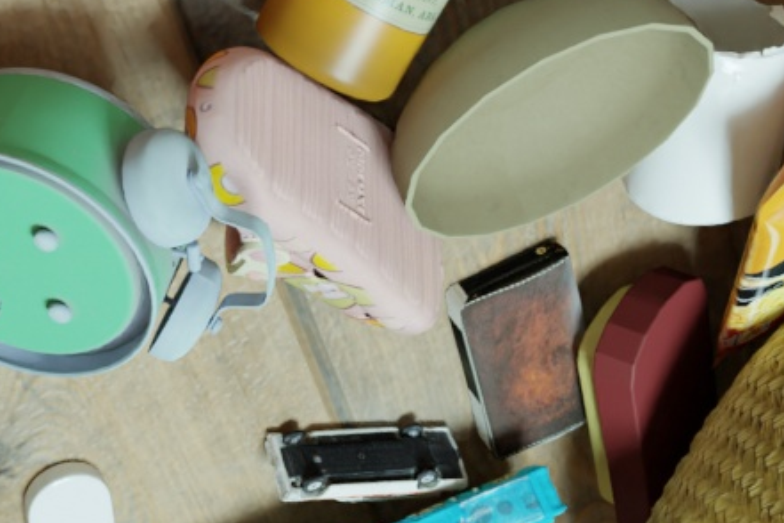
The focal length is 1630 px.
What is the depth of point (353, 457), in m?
0.86
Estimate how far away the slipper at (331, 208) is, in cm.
73.9
